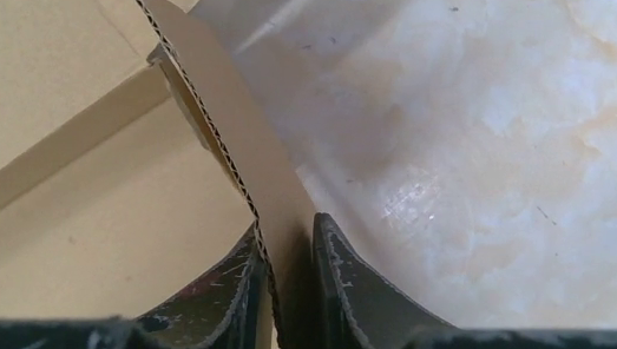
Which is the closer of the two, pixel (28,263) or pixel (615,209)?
pixel (615,209)

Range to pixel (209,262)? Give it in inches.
10.4

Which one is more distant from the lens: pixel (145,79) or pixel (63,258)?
pixel (63,258)

